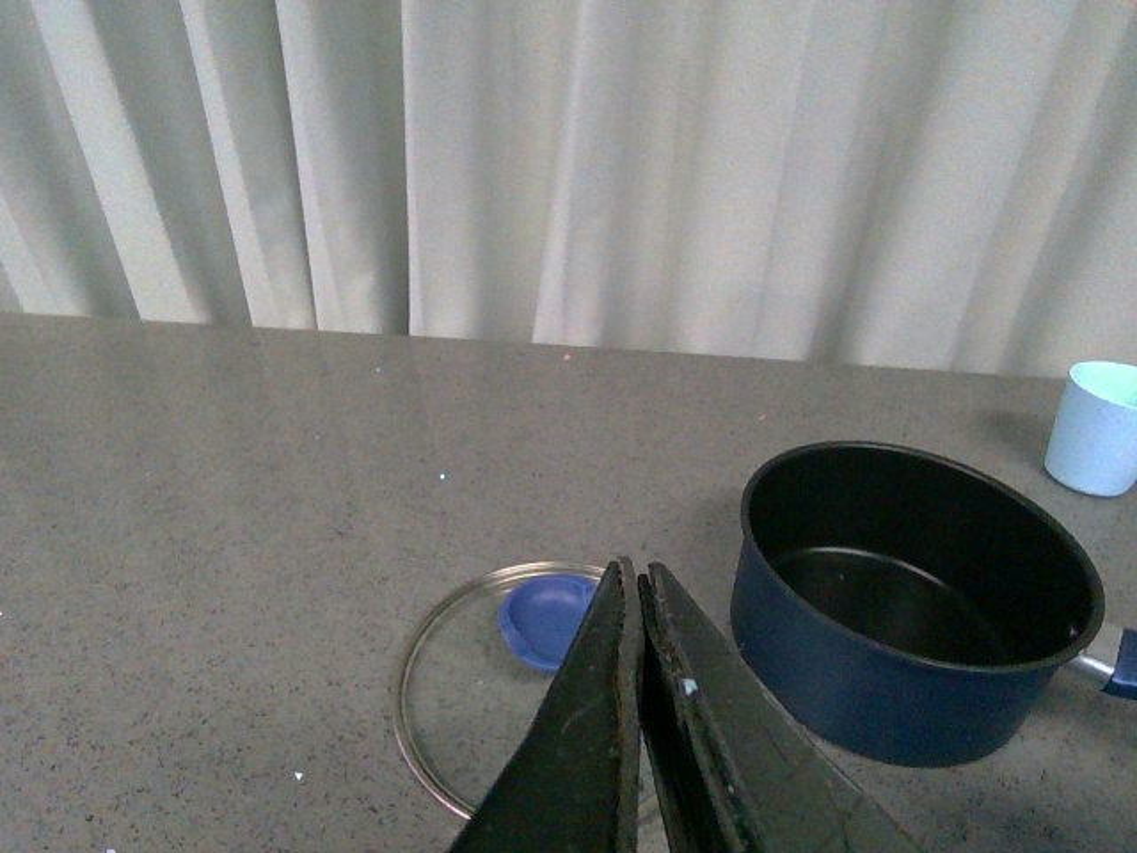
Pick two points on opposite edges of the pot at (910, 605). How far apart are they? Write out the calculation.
Real span: about 16.8 cm
Edge pixels: (921, 765), (954, 462)
Span in the image = sqrt((954 - 921)^2 + (765 - 462)^2) = 305 px
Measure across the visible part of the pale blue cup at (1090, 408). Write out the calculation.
Real span: about 10.3 cm
Edge pixels: (1090, 361), (1090, 494)
Span in the image = 494 - 361 = 133 px
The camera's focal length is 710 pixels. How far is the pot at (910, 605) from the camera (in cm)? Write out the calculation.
Depth = focal length * real span / span in the image = 710 * 16.8 / 305 = 39.1 cm
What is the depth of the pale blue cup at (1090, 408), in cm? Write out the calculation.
Depth = focal length * real span / span in the image = 710 * 10.3 / 133 = 55.0 cm
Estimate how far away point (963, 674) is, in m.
0.290
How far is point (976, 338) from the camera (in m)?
0.709
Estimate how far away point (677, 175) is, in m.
0.645
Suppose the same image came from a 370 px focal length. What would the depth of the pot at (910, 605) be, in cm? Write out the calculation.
Depth = focal length * real span / span in the image = 370 * 16.8 / 305 = 20.4 cm
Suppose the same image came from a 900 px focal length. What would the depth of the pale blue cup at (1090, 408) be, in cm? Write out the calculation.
Depth = focal length * real span / span in the image = 900 * 10.3 / 133 = 69.7 cm
